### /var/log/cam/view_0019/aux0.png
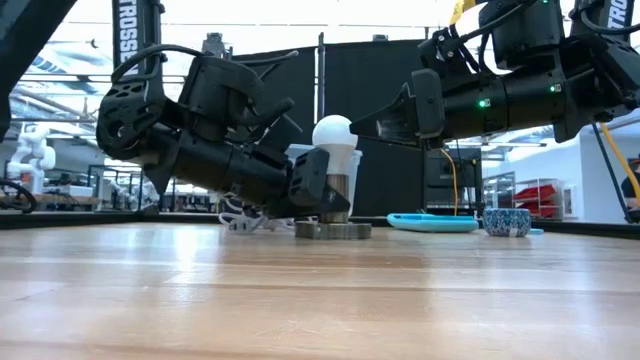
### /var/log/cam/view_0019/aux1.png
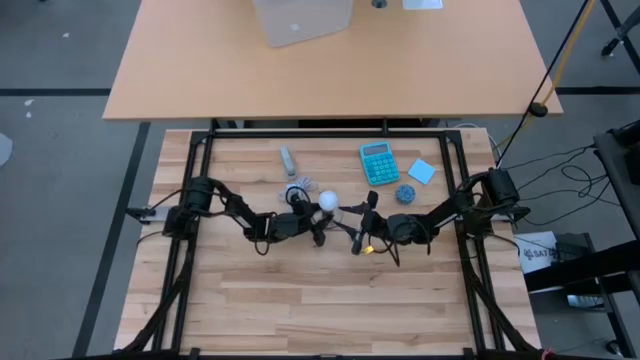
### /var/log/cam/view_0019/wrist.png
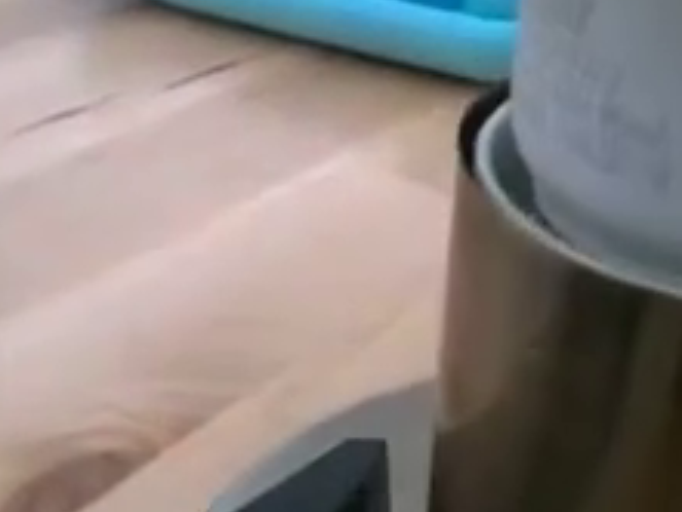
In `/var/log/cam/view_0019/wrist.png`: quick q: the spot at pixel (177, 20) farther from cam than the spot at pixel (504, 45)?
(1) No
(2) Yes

(2) Yes

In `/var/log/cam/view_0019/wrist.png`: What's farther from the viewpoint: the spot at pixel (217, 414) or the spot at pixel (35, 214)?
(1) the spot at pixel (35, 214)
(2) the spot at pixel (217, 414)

(1) the spot at pixel (35, 214)

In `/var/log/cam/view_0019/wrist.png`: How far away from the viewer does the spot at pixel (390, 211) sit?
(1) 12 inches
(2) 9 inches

(2) 9 inches

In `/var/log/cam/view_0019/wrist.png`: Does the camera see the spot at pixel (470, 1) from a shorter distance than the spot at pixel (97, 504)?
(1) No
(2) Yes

(1) No

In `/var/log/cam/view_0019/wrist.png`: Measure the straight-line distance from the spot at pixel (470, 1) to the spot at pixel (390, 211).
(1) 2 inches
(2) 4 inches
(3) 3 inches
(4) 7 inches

(3) 3 inches

